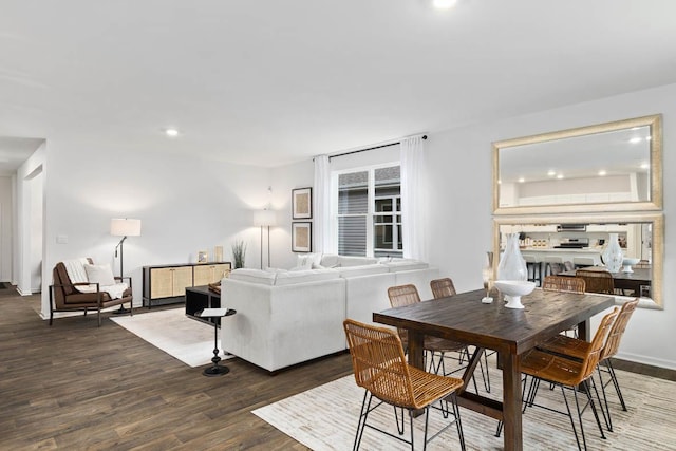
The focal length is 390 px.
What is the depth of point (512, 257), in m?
3.191
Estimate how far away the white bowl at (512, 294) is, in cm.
286.7
